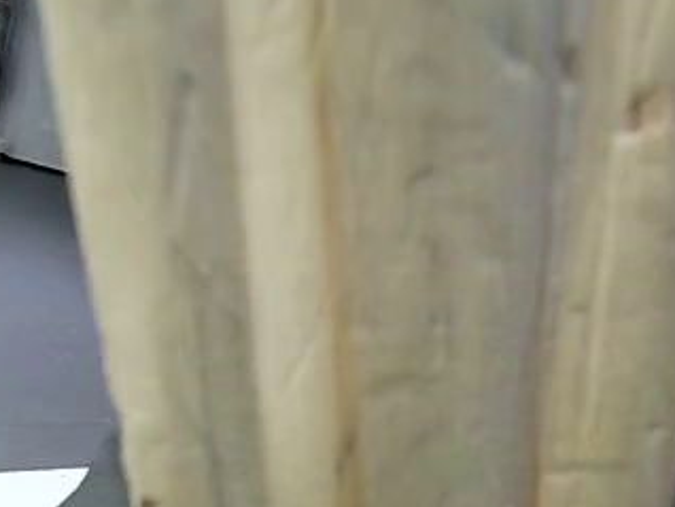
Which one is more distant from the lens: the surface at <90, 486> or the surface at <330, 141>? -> surface at <90, 486>
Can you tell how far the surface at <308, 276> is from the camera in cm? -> 5.1
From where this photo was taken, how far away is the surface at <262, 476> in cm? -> 5.5
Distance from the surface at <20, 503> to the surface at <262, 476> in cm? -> 42.3
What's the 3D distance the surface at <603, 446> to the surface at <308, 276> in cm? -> 2.9
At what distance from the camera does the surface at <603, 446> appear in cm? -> 5.1
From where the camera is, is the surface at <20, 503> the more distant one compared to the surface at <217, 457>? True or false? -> True
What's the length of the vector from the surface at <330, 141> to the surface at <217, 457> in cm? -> 2.9
